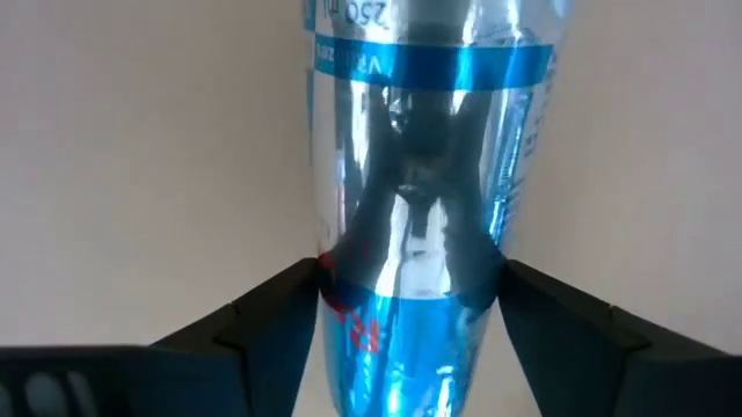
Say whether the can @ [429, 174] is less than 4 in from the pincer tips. yes
